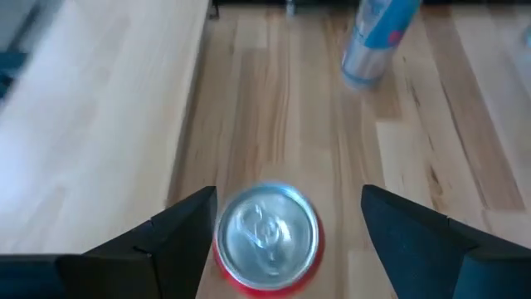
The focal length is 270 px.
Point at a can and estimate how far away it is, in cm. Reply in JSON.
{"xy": [384, 17], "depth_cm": 24.2}
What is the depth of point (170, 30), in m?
0.33
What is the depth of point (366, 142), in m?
0.30
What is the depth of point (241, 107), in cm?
33.0
